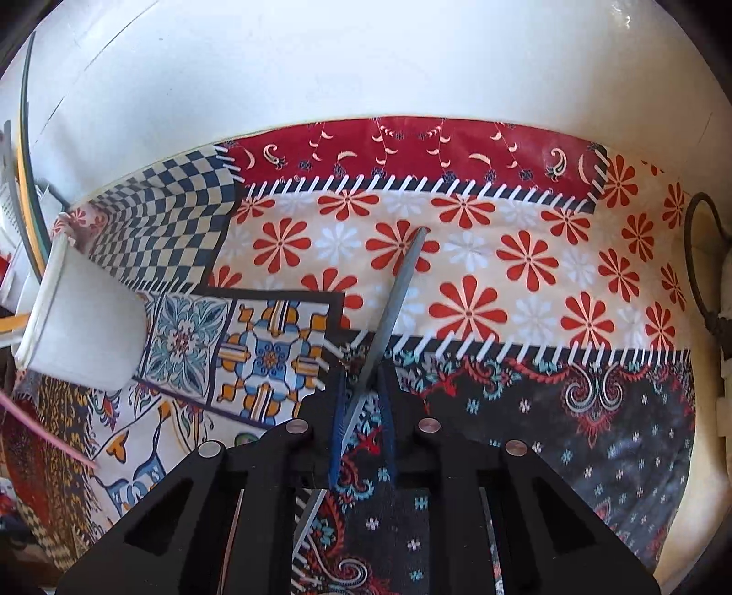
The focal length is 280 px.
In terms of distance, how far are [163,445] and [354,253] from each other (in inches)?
6.50

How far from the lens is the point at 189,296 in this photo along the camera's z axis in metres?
0.16

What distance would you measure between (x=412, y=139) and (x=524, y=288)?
102 mm

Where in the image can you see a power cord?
[688, 248]

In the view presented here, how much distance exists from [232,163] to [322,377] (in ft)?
0.52

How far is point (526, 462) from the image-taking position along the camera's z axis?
2.20 inches

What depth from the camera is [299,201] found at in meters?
0.18

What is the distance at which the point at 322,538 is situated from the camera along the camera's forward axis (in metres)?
0.10

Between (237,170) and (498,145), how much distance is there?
0.574 ft

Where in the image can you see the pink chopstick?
(45, 435)

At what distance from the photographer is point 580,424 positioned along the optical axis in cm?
9.6

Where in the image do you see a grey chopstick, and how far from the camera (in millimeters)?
(403, 275), 141 millimeters

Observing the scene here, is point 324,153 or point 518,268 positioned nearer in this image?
point 518,268

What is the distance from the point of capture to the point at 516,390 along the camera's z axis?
0.11m

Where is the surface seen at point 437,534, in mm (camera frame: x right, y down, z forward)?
(16, 48, 42)

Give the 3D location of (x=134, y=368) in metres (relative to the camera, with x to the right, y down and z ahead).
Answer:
(-0.155, 0.046, 0.147)

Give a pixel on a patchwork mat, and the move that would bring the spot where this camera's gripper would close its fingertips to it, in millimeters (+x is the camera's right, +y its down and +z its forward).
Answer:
[526, 284], offset (88, -46, 0)

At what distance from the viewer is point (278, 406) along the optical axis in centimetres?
12.7

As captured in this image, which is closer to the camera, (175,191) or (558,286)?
(558,286)

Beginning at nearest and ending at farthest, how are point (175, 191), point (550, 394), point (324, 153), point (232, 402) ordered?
1. point (550, 394)
2. point (232, 402)
3. point (324, 153)
4. point (175, 191)

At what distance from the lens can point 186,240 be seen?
0.18m

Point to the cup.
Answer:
(78,321)
